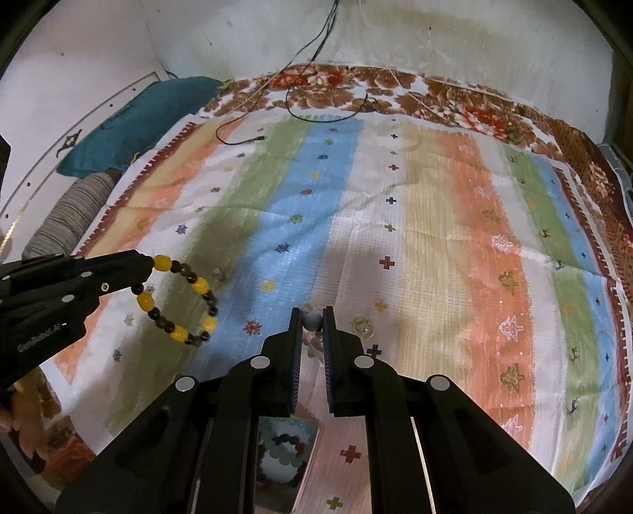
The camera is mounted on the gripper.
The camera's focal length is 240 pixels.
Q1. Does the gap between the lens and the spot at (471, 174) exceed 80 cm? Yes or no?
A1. no

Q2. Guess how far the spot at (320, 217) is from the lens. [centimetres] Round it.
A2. 36 cm

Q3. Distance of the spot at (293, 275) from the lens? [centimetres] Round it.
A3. 31 cm

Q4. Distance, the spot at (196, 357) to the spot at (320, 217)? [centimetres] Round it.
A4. 26 cm

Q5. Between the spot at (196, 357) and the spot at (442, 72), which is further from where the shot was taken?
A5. the spot at (442, 72)

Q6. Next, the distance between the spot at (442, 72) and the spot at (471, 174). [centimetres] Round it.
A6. 53 cm

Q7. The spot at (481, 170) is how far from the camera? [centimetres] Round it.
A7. 41 cm

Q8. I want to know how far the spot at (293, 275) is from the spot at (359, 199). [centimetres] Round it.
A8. 17 cm

